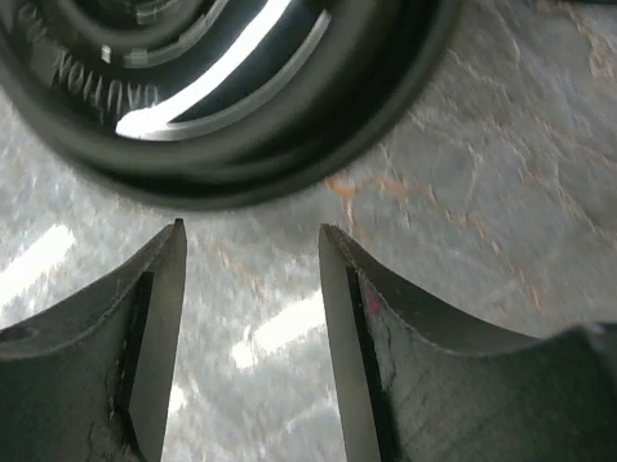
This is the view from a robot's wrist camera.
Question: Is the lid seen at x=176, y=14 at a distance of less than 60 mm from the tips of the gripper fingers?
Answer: Nope

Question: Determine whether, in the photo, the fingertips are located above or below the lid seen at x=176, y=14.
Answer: Below

